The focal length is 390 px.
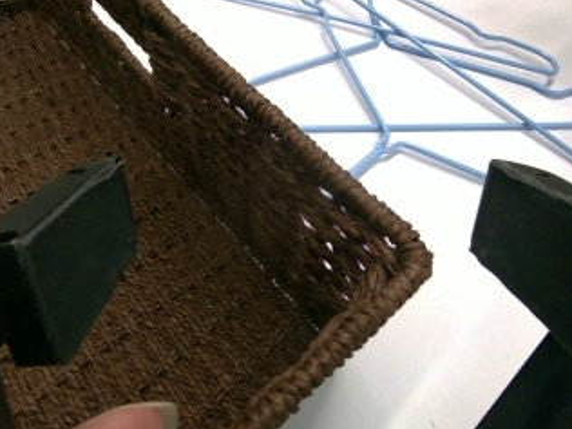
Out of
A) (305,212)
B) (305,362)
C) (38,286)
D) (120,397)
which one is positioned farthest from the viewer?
(120,397)

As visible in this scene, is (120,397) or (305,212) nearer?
(305,212)

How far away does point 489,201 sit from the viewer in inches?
3.46

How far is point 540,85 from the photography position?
0.34m

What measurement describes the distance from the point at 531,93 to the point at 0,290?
394 millimetres

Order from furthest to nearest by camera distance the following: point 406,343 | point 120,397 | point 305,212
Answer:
point 406,343 > point 120,397 > point 305,212

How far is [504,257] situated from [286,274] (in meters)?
0.12

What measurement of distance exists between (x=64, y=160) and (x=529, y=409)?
305mm

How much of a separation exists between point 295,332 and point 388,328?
0.171ft

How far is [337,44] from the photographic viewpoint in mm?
340

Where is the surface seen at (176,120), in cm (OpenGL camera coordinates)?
(-5.6, 4.8, -19.9)

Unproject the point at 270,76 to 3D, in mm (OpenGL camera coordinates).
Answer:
(-12, 110, -313)

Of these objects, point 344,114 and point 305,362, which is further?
point 344,114

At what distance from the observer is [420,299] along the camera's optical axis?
229mm

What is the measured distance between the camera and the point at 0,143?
9.87 inches

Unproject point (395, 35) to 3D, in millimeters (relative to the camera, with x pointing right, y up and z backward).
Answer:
(100, 164, -359)

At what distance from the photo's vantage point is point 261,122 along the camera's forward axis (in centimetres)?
13.1

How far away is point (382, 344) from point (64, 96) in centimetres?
26.8

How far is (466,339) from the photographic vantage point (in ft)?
0.72

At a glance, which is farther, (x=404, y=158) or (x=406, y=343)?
(x=404, y=158)

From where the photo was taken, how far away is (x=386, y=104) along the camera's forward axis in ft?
1.02

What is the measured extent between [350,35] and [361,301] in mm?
309

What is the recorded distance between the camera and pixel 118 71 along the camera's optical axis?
23.2cm
